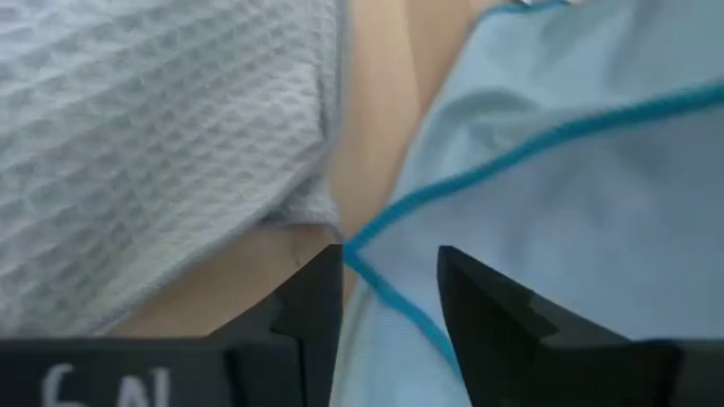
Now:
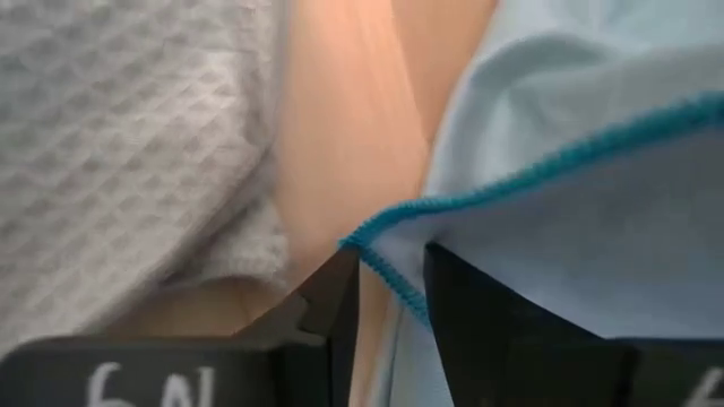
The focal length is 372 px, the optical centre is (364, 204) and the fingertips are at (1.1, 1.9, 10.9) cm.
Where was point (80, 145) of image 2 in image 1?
[211, 115]
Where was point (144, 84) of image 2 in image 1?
[252, 77]
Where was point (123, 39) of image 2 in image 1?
[248, 44]
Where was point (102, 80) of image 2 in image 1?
[230, 71]
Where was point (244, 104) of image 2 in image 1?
[318, 104]
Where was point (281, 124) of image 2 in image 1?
[339, 122]
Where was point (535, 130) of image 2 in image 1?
[487, 153]
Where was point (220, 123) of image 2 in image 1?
[302, 113]
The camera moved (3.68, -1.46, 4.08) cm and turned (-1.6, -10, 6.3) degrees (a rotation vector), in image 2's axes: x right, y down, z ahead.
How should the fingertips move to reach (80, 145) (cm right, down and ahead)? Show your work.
In image 1: (211, 115)
Lens distortion: small
With the camera's turn undone = (211, 115) rotated by (1.6, 10, -6.3) degrees = (273, 122)
Shift in x = 273 - 80 = 193 px
Pixels from centre = 273 - 364 = -91 px
Depth = (focal length * move right - pixels from centre * move ahead) / shift = (372 * 3.68 - (-91) * 4.08) / 193 = (1368.96 - (-371.28)) / 193 = 1740.24 / 193 = 9.0 cm
Right of the camera = (x - centre x) * depth / focal length = (80 - 364) * 9.0 / 372 = -6.9 cm
Down from the camera = (y - centre y) * depth / focal length = (145 - 204) * 9.0 / 372 = -1.4 cm
Offset = (right, down, depth) - fingertips = (-6.9, -1.4, 9.0) - (1.1, 1.9, 10.9) = (-8.0, -3.3, -1.9) cm
Between the fingers? no
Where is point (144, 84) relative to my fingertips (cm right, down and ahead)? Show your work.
In image 1: (252, 77)
Lens distortion: small
With the camera's turn undone = (252, 77) rotated by (1.6, 10, -6.3) degrees = (306, 80)
Shift in x = 306 - 144 = 162 px
Pixels from centre = 306 - 364 = -58 px
Depth = (focal length * move right - pixels from centre * move ahead) / shift = (372 * 3.68 - (-58) * 4.08) / 162 = (1368.96 - (-236.64)) / 162 = 1605.6 / 162 = 9.9 cm
Right of the camera ≈ -6.0 cm
Down from the camera ≈ -3.3 cm
Offset = (right, down, depth) - fingertips = (-6.0, -3.3, 9.9) - (1.1, 1.9, 10.9) = (-7.1, -5.2, -1.0) cm
Between the fingers? no
